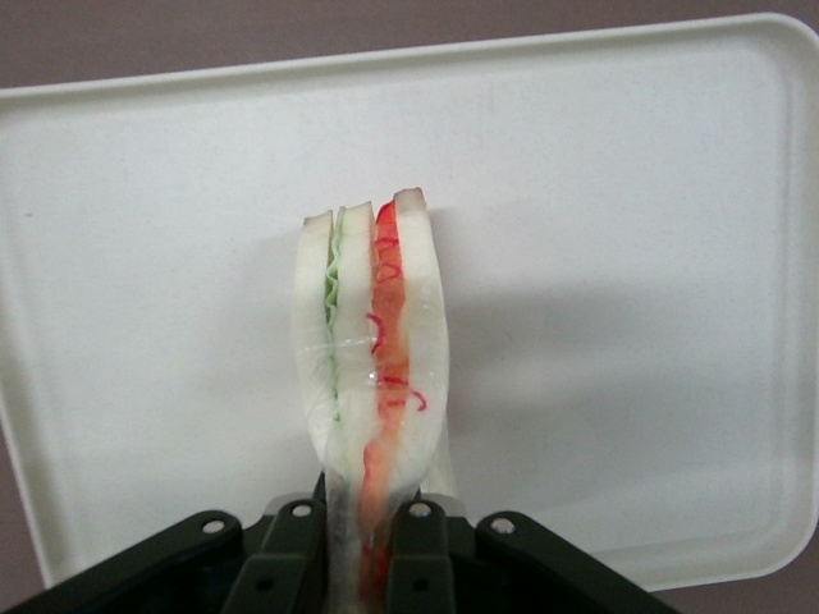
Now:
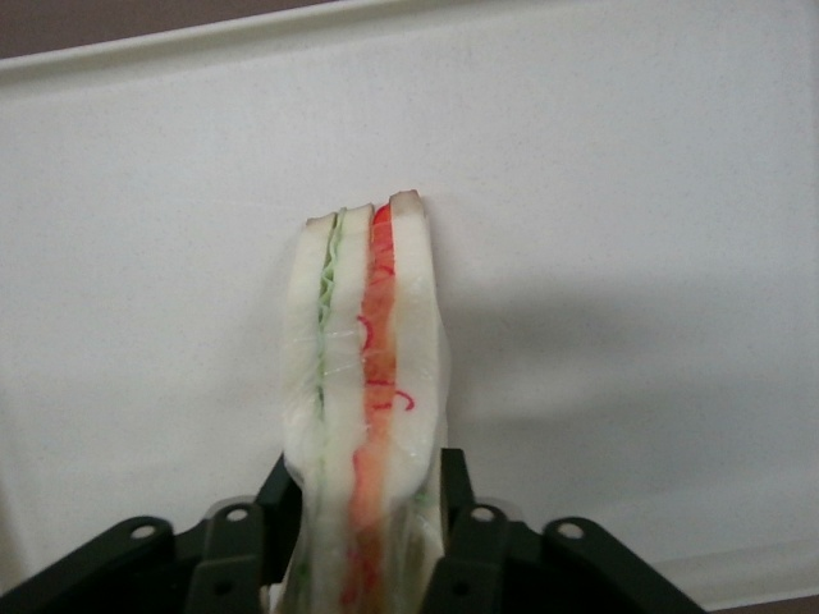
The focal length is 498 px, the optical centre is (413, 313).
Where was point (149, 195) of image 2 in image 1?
[200, 204]
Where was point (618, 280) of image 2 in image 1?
[606, 303]
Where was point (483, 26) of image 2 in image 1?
[504, 77]
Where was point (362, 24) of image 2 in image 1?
[400, 68]
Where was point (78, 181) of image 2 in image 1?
[138, 188]
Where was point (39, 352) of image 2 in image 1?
[90, 339]
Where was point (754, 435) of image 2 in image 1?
[712, 441]
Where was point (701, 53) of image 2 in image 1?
[687, 113]
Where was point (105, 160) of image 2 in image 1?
[163, 172]
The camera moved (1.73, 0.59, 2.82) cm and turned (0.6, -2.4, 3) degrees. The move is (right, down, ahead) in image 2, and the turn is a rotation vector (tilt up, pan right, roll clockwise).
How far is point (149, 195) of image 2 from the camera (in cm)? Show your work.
Same point in image 1: (200, 204)
Lens distortion: small
Corrected for the turn = (200, 204) rotated by (-0.6, 2.4, -3) degrees = (220, 222)
Disparity in x = 220 − 149 = 71 px
Pixels from centre = 220 − 413 = -193 px
Depth = (focal length × move right − pixels from centre × move ahead) / disparity = (498 × 1.73 − (-193) × 2.82) / 71 = (861.54 − (-544.26)) / 71 = 1405.8 / 71 = 19.8 cm
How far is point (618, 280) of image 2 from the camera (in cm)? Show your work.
Same point in image 1: (606, 303)
Lens distortion: small
Corrected for the turn = (606, 303) rotated by (-0.6, 2.4, -3) degrees = (630, 297)
Disparity in y = 297 − 280 = 17 px
Pixels from centre = 297 − 313 = -16 px
Depth = (focal length × move down − pixels from centre × move ahead) / disparity = (498 × 0.59 − (-16) × 2.82) / 17 = (293.82 − (-45.12)) / 17 = 338.94 / 17 = 19.9 cm
